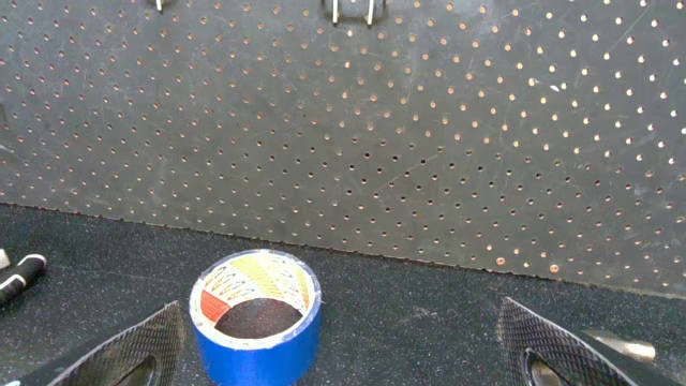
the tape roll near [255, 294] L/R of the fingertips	Left.
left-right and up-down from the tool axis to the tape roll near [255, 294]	Left 3.1 inches and down 5.7 inches.
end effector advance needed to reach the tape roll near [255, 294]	6.0 inches.
